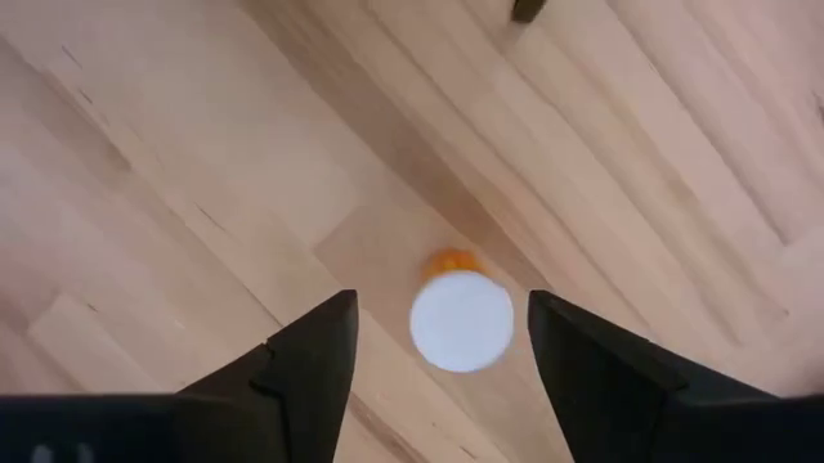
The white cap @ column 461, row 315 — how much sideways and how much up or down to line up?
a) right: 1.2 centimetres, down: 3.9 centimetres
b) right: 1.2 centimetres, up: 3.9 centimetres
a)

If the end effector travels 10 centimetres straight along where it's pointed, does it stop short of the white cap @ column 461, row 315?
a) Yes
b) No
b)

